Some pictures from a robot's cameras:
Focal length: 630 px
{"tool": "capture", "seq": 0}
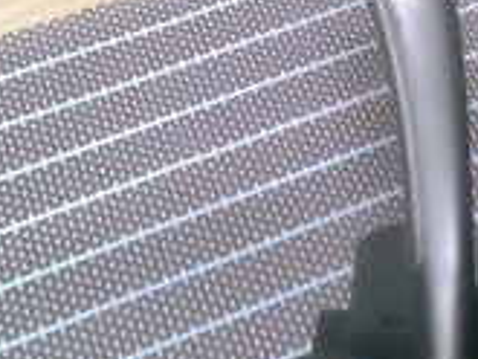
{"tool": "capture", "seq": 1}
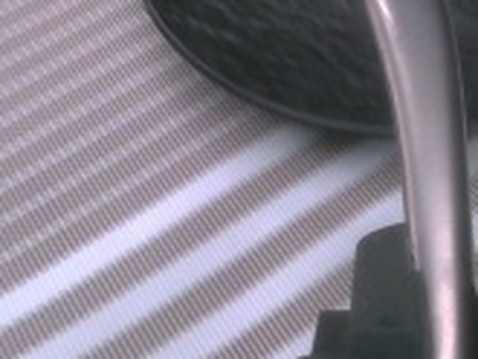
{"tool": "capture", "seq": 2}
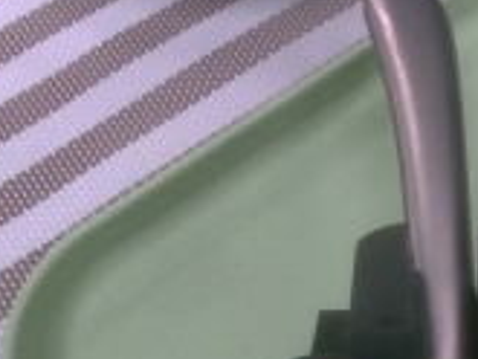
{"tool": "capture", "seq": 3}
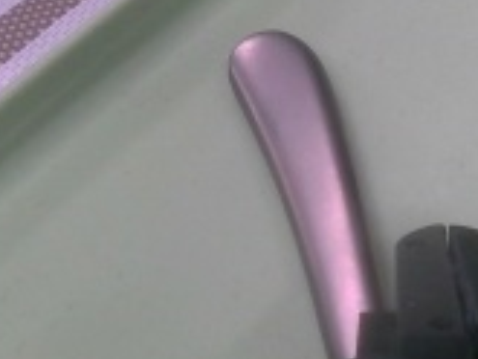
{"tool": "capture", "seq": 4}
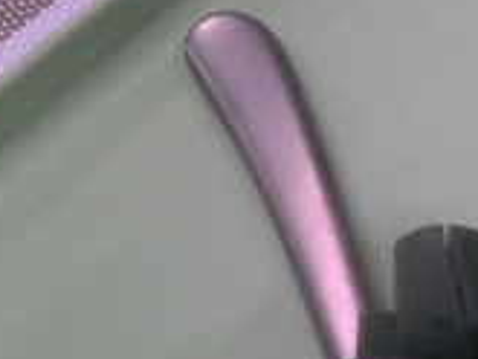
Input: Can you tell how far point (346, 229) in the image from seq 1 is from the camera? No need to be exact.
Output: 0.20m.
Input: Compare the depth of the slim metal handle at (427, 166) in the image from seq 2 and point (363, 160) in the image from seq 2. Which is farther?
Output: Point (363, 160) in the image from seq 2.
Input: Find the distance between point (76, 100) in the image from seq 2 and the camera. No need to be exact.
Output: 0.19m.
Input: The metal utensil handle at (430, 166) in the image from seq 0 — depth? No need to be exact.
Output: 0.09m.
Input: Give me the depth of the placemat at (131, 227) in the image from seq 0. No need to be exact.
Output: 0.15m.
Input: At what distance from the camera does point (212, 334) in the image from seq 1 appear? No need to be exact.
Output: 0.19m.
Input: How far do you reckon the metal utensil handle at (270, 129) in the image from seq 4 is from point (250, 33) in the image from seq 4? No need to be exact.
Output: 0.02m.
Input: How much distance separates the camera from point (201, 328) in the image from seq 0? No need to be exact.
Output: 0.13m.
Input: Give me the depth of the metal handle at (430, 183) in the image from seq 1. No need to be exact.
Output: 0.10m.
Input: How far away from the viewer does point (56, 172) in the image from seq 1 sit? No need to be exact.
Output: 0.23m.
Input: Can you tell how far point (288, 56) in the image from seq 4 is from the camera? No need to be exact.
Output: 0.13m.
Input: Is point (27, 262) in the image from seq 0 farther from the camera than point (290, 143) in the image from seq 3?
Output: Yes.
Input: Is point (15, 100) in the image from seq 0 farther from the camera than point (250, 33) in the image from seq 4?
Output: Yes.
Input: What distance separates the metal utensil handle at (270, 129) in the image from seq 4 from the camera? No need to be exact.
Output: 0.12m.
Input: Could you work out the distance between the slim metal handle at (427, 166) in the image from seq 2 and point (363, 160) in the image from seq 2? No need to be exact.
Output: 0.06m.
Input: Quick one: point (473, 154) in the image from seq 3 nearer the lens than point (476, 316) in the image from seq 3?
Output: No.
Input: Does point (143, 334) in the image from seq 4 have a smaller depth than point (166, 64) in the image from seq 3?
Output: Yes.
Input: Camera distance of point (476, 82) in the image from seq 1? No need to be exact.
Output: 0.20m.
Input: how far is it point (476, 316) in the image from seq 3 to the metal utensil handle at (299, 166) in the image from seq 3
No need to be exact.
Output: 0.05m.
